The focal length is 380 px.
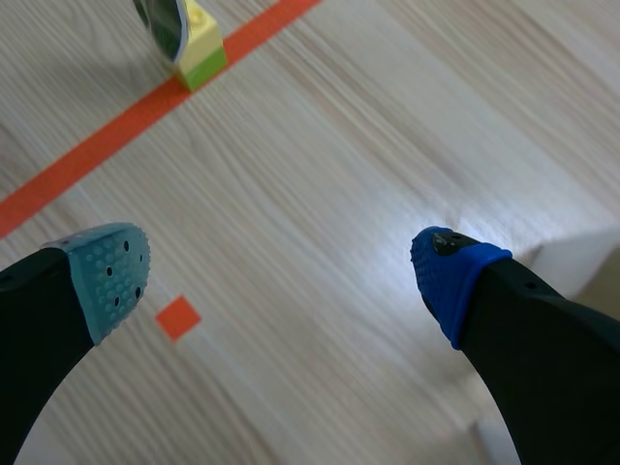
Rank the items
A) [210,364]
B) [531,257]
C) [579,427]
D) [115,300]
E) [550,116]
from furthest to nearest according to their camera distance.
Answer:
[550,116] > [531,257] > [210,364] > [115,300] > [579,427]

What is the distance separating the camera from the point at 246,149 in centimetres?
24.3

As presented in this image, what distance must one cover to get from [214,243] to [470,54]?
22.2 centimetres

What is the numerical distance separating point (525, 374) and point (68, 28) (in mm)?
323

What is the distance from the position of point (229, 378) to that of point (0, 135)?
20.8cm

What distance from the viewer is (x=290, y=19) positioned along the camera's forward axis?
10.51 inches

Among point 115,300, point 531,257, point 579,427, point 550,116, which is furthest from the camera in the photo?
point 550,116

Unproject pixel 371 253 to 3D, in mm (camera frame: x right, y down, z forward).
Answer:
(34, 14, 233)

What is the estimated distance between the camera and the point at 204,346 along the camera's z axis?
0.215 meters

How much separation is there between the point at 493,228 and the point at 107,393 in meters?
0.249

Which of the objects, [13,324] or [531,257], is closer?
[13,324]

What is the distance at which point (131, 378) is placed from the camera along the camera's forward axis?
20.9cm

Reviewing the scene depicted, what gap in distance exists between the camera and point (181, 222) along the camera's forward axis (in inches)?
9.06

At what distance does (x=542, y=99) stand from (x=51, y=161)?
0.330 meters

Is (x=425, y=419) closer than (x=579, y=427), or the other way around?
(x=579, y=427)

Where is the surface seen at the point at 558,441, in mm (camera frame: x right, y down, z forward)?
(45, 39, 69)

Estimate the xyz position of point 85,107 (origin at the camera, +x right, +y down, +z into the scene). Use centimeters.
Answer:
(-14.9, -8.0, 24.3)

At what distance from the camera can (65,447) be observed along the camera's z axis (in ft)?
0.654

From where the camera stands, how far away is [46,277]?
83 mm

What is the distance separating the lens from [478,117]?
0.258m

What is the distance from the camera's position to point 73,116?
241 millimetres

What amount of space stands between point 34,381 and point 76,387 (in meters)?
0.152

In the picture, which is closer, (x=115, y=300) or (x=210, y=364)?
(x=115, y=300)
